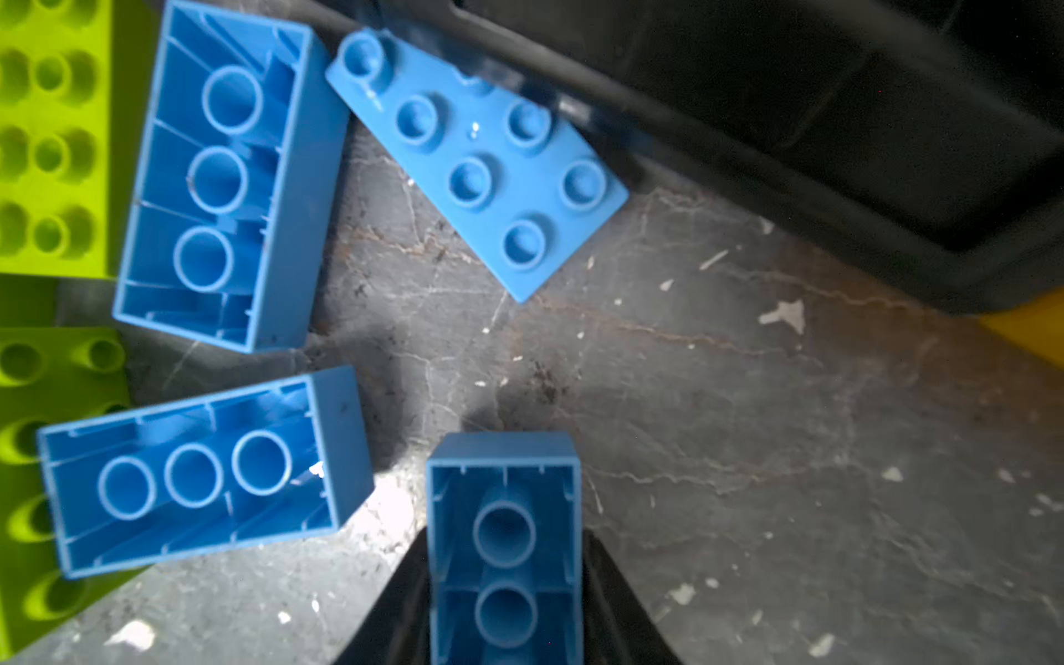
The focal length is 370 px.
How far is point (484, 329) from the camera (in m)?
0.10
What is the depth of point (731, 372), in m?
0.10
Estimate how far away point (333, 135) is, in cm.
8.9
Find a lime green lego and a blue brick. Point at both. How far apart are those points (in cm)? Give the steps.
Lime green lego: at (75, 47), depth ≈ 8.3 cm
Blue brick: at (500, 162), depth ≈ 7.9 cm
Gap in the image plane ≈ 9.8 cm
Depth gap = 8.3 − 7.9 = 0.4 cm
Total distance = √(gap in the image plane² + depth gap²) = √(9.8² + 0.4²) = 9.8 cm
